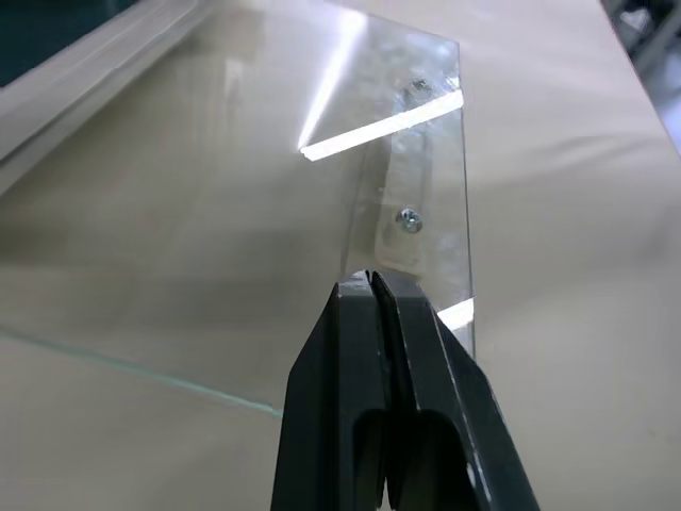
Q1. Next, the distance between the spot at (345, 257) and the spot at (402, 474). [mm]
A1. approx. 106 millimeters

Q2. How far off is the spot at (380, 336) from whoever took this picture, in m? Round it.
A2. approx. 0.07 meters

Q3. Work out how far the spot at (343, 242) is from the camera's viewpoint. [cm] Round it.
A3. approx. 17 centimeters

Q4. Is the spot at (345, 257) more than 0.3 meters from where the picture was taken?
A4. no

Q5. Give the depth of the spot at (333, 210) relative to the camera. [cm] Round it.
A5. approx. 18 centimeters

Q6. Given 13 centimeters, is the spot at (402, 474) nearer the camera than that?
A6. yes

